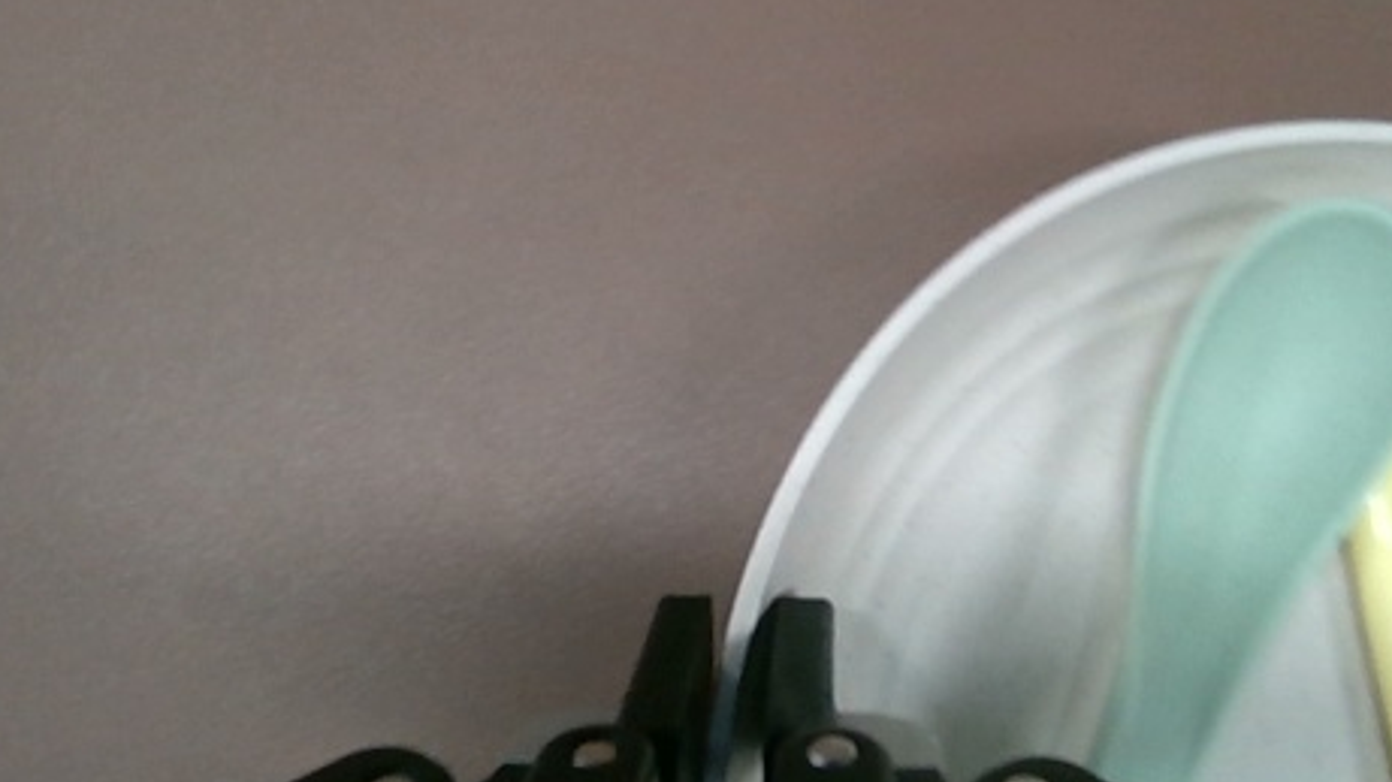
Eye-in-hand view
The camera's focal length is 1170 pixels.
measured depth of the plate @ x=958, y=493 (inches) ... 7.3
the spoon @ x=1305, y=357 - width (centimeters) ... 3.4
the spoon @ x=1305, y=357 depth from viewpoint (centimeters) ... 19.2
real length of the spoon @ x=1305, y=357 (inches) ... 3.5
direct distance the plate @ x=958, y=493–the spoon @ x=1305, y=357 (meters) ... 0.062
